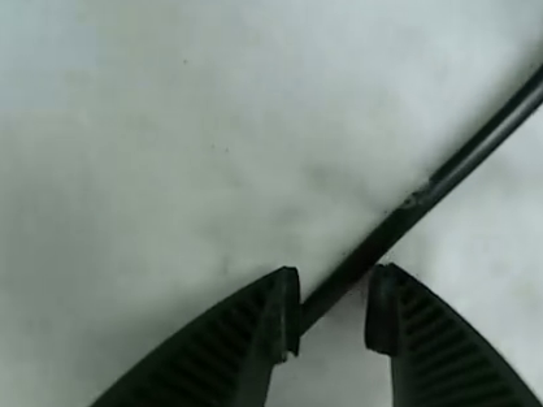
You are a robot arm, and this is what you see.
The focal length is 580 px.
The surface at [378, 271] sits 11.6 centimeters from the camera.
The surface at [234, 154] lies at roughly 12.2 centimeters from the camera.
Relative to the camera, the surface at [31, 16] sits at a depth of 13.0 centimeters.
The camera sees the surface at [214, 98] at a depth of 12.1 centimeters.
The surface at [369, 147] lies at roughly 11.4 centimeters from the camera.
The surface at [513, 262] appears at a camera distance of 10.9 centimeters.
